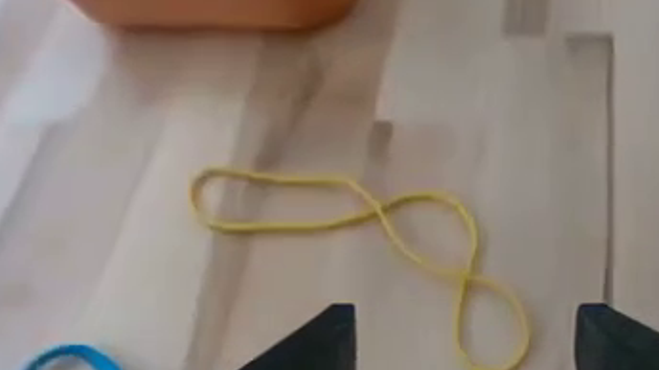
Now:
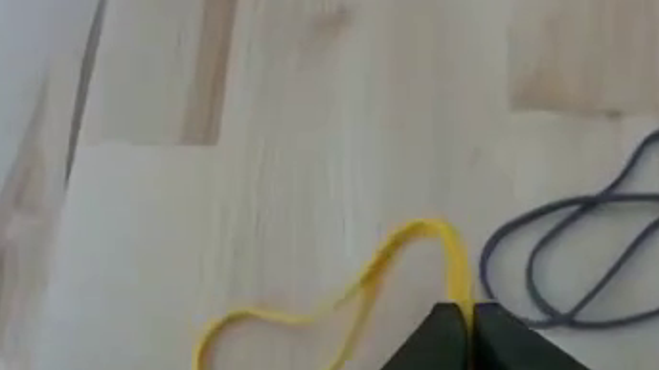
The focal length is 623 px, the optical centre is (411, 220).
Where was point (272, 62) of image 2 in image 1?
out of view
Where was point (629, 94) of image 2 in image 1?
out of view
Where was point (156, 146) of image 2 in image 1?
out of view
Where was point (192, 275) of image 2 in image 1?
out of view
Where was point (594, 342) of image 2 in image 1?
out of view
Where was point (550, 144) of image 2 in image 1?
out of view
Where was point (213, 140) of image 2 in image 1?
out of view
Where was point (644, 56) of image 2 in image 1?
out of view
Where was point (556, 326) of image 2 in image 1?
out of view
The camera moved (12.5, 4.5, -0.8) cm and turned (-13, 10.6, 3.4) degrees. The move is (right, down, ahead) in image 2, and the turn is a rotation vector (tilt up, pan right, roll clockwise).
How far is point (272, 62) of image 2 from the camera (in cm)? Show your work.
Same point in image 1: out of view, so can't triangulate
Estimated depth ≈ 19.3 cm
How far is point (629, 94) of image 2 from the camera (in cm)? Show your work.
Same point in image 1: out of view, so can't triangulate
Estimated depth ≈ 18.6 cm
